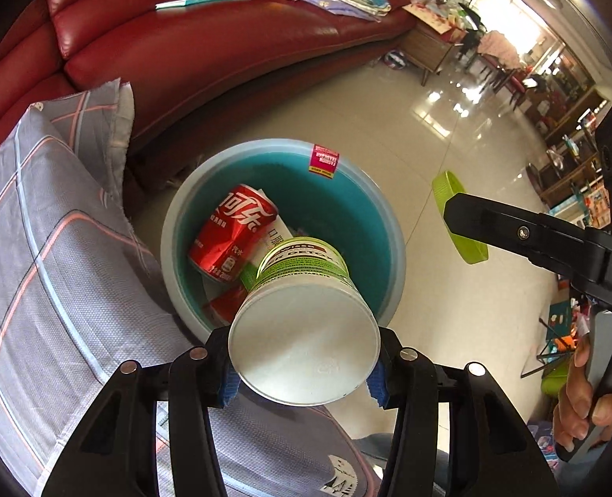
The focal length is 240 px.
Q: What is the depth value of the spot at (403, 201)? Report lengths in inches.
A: Close to 32.7 inches.
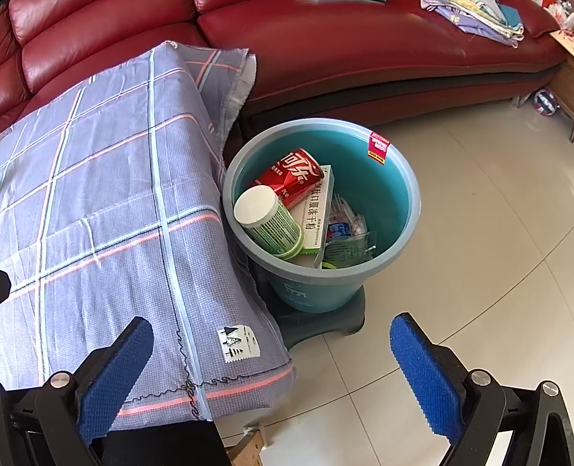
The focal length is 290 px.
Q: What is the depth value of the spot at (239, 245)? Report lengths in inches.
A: Close to 12.0 inches.
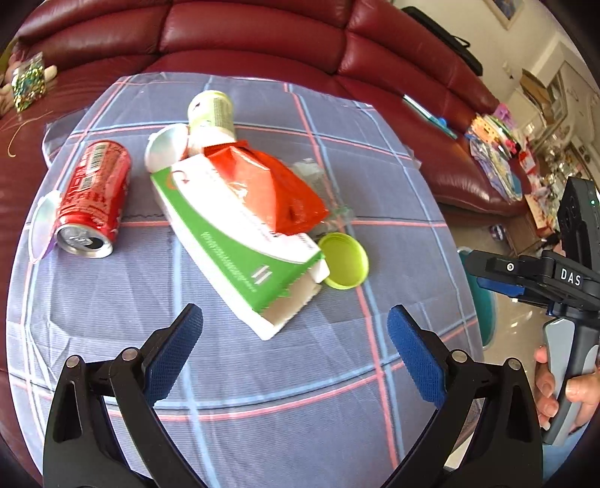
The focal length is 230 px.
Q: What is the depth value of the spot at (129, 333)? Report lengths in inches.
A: Close to 5.2 inches.
